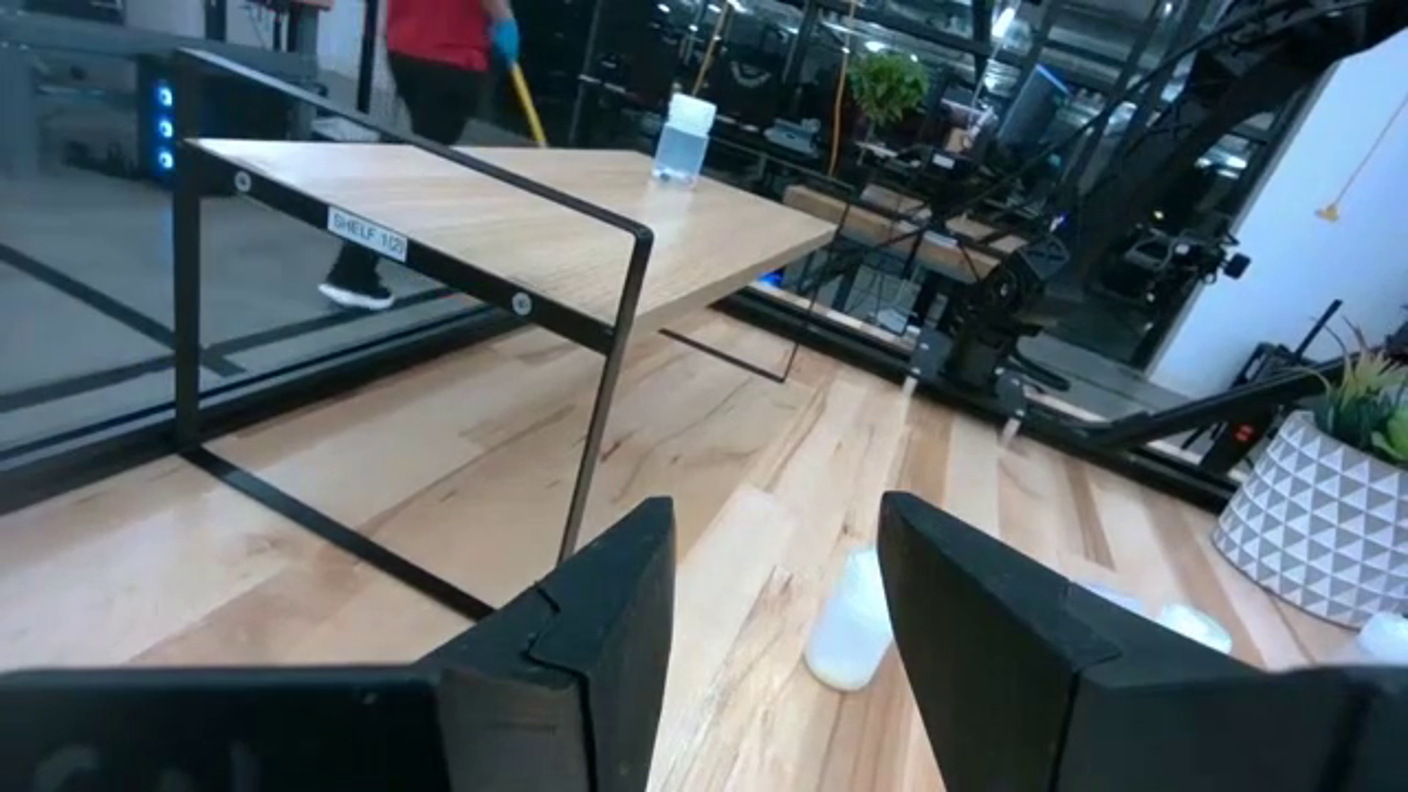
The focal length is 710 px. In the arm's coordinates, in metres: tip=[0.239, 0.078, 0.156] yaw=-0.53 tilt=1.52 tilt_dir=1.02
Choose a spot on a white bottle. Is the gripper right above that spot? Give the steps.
White bottle: pixel (852, 636)
Where the gripper would land: below the picture
Offset right in the picture ≈ 0.098 m
Offset up in the picture ≈ 0.158 m
Picture right, in the arm's axes = (cos(yaw), sin(yaw)) = (cos(-0.53), sin(-0.53)) = (0.863, -0.506)
Picture up, in the arm's axes = (-sin(yaw), cos(yaw)) = (0.506, 0.863)
Move = offset right × picture right + offset up × picture up = 0.098 × (0.863, -0.506) + 0.158 × (0.506, 0.863) = (0.165, 0.087) m
Target = tip + move = (0.239, 0.078) + (0.165, 0.087) = (0.404, 0.165) m
Distance to move = √(0.165² + 0.087²) = 0.187 m
Lined up (within 0.02 m)? 0.187 ≥ 0.02, so no
